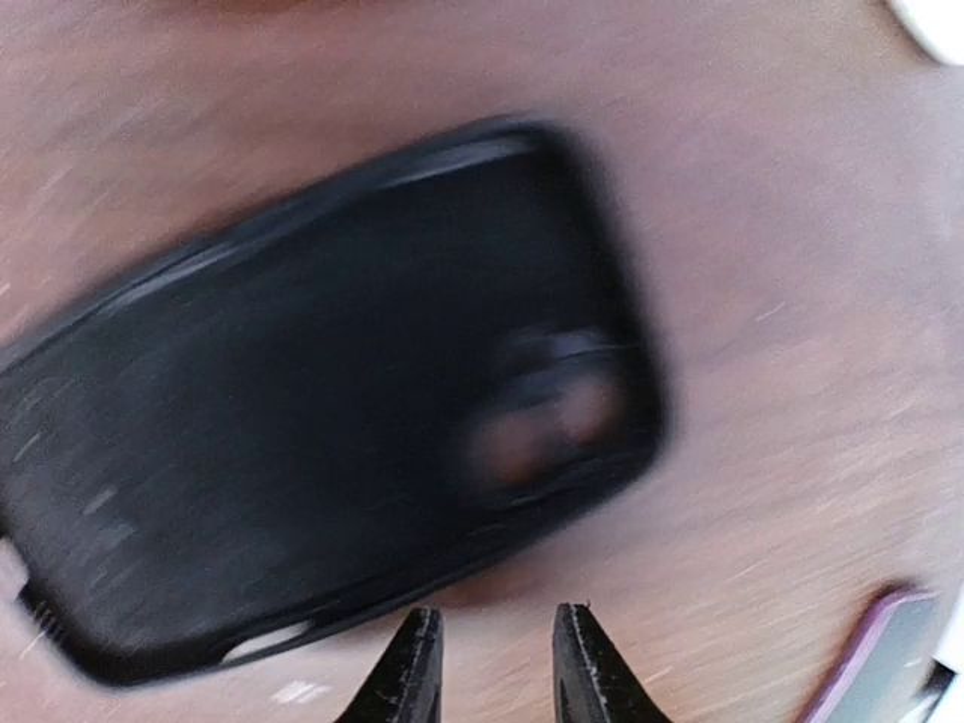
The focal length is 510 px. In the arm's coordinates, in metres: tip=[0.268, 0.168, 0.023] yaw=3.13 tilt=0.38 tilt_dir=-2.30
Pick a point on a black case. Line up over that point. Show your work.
Black case: pixel (232, 467)
Where the gripper would land: (479, 591)
Gap right in the picture ≈ -0.048 m
Gap up in the picture ≈ 0.035 m
Picture right, in the arm's axes = (cos(yaw), sin(yaw)) = (cos(3.13), sin(3.13)) = (-1.000, 0.012)
Picture up, in the arm's axes = (-sin(yaw), cos(yaw)) = (-0.012, -1.000)
Move = gap right × picture right + gap up × picture up = -0.048 × (-1.000, 0.012) + 0.035 × (-0.012, -1.000) = (0.048, -0.036) m
Goal = tip + move = (0.268, 0.168) + (0.048, -0.036) = (0.316, 0.132) m
Length of the move = √(0.048² + (-0.036)²) = 0.060 m
Lined up to begin with (within 0.02 m)? 0.060 ≥ 0.02, so no
